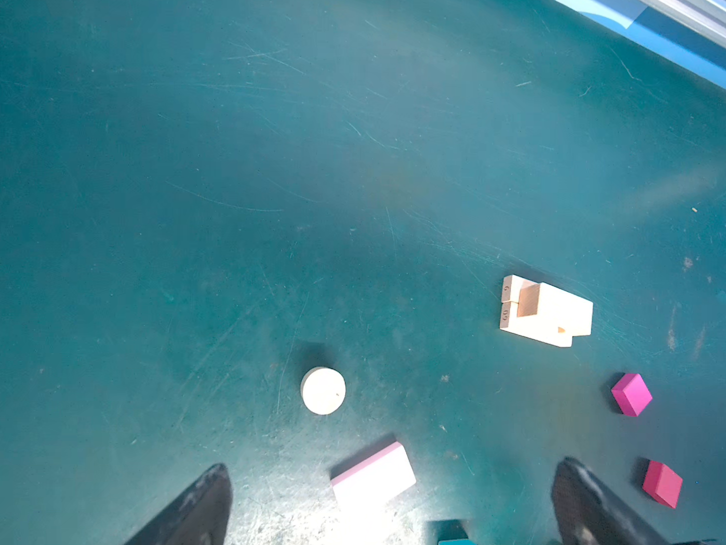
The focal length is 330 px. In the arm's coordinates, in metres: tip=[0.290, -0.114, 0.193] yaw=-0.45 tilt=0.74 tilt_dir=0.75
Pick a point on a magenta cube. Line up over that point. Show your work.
Magenta cube: at (632, 395)
Where the gripper would land: (318, 409)
Gap right in the image ≈ 0.319 m
Gap up in the image ≈ -0.003 m
Image right, in the arm's axes = (cos(yaw), sin(yaw)) = (cos(-0.45), sin(-0.45)) = (0.900, -0.435)
Image up, in the arm's axes = (-sin(yaw), cos(yaw)) = (0.435, 0.900)
Move = gap right × image right + gap up × image up = 0.319 × (0.900, -0.435) + (-0.003) × (0.435, 0.900) = (0.286, -0.141) m
Target = tip + move = (0.290, -0.114) + (0.286, -0.141) = (0.576, -0.255) m
Distance to move = √(0.286² + (-0.141)²) = 0.319 m
Lined up before the move (within 0.02 m)? 0.319 ≥ 0.02, so no
